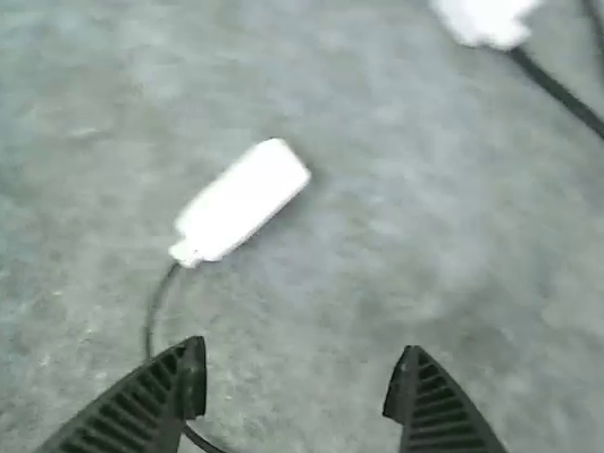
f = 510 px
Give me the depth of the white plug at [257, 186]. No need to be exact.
20 centimetres.

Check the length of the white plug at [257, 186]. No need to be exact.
6 centimetres.

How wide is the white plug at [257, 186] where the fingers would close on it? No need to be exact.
3 centimetres.

